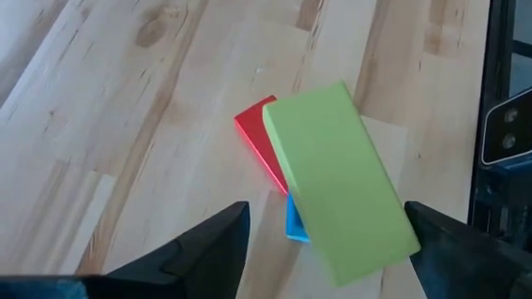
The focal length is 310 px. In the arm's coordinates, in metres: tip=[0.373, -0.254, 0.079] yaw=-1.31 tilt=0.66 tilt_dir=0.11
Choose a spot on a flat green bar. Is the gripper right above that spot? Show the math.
Flat green bar: pixel (340, 180)
Where the gripper would land: (330, 216)
Offset right in the image ≈ -0.001 m
Offset up in the image ≈ 0.009 m
Image right, in the arm's axes = (cos(yaw), sin(yaw)) = (cos(-1.31), sin(-1.31)) = (0.258, -0.966)
Image up, in the arm's axes = (-sin(yaw), cos(yaw)) = (0.966, 0.258)
Move = offset right * image right + offset up * image up = -0.001 * (0.258, -0.966) + 0.009 * (0.966, 0.258) = (0.008, 0.003) m
Goal = tip + move = (0.373, -0.254) + (0.008, 0.003) = (0.381, -0.251) m
Distance to move = sqrt(0.008^2 + 0.003^2) = 0.009 m
Lined up (within 0.02 m)? 0.009 < 0.02, so yes
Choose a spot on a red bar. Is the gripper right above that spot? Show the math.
Red bar: pixel (258, 139)
Where the gripper would land: (330, 216)
Offset right in the image ≈ -0.030 m
Offset up in the image ≈ 0.057 m
Image right, in the arm's axes = (cos(yaw), sin(yaw)) = (cos(-1.31), sin(-1.31)) = (0.258, -0.966)
Image up, in the arm's axes = (-sin(yaw), cos(yaw)) = (0.966, 0.258)
Move = offset right * image right + offset up * image up = -0.030 * (0.258, -0.966) + 0.057 * (0.966, 0.258) = (0.047, 0.044) m
Goal = tip + move = (0.373, -0.254) + (0.047, 0.044) = (0.420, -0.210) m
Distance to move = sqrt(0.047^2 + 0.044^2) = 0.064 m
Lined up (within 0.02 m)? 0.064 >= 0.02, so no
